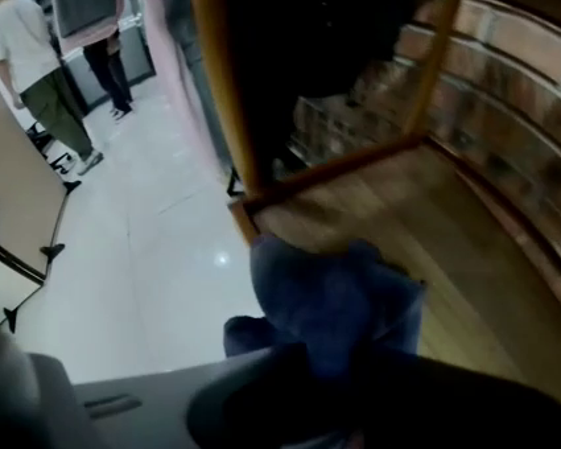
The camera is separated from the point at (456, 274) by 5.0 inches.
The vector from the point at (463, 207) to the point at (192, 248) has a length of 30.4 inches.
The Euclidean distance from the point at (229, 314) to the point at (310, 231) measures 20.1 inches.
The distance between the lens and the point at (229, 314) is 22.3 inches.
